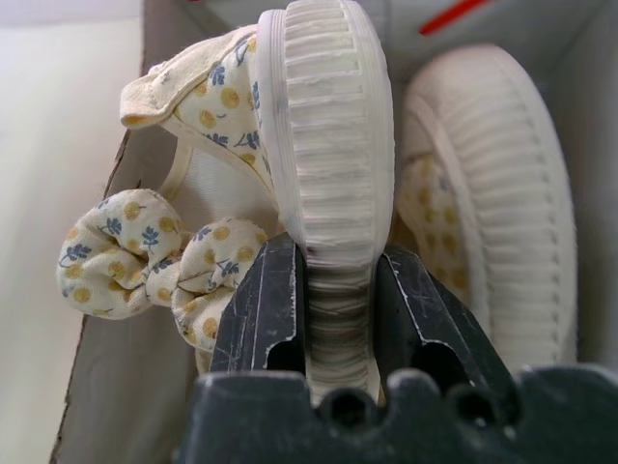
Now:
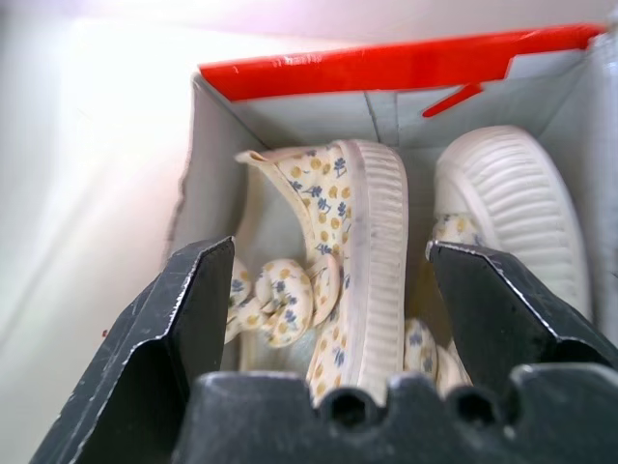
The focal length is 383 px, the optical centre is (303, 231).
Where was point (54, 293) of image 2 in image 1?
out of view
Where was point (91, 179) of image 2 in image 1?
out of view
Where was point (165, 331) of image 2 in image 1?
on the gripper
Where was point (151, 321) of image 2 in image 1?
on the gripper
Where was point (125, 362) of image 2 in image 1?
on the gripper
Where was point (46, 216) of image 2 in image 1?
out of view
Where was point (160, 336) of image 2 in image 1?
on the gripper
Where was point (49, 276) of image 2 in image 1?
out of view
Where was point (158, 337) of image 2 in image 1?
on the gripper
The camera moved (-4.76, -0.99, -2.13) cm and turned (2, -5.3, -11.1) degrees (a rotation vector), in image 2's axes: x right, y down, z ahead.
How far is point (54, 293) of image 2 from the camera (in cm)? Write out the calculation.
In image 1: out of view, so can't triangulate
Depth ~ 25.4 cm
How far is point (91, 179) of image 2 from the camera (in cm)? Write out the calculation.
In image 1: out of view, so can't triangulate
Depth ~ 26.7 cm
